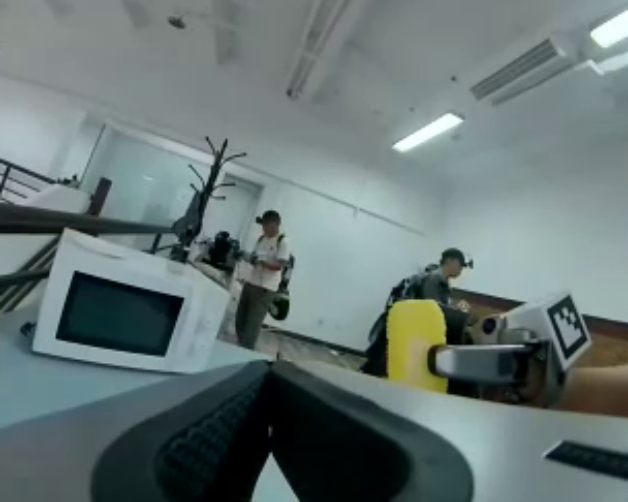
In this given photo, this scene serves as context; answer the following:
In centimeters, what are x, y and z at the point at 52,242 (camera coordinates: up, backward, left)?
(1.7, -297.5, 312.2)

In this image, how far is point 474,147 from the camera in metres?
3.909

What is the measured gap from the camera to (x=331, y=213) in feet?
15.080

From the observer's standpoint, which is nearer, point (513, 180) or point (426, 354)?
point (426, 354)

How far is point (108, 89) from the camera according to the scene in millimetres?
3658

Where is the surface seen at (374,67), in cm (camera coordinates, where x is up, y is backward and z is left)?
(207.6, -321.5, -75.8)

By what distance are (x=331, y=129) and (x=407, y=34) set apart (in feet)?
6.852

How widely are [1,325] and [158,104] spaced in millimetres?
4414

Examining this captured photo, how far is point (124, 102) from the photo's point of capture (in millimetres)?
3762

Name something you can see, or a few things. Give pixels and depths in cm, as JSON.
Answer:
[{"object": "corn cob", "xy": [414, 346], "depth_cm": 25.3}]

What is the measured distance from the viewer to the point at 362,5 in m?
2.243

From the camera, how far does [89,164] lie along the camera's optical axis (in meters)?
4.651

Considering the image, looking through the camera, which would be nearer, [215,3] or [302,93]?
[215,3]

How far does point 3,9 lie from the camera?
255.7cm

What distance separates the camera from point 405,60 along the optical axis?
2.936 metres

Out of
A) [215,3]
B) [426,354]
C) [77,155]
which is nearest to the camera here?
[426,354]

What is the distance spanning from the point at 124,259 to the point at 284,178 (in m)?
3.895

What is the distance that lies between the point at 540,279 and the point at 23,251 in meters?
5.301
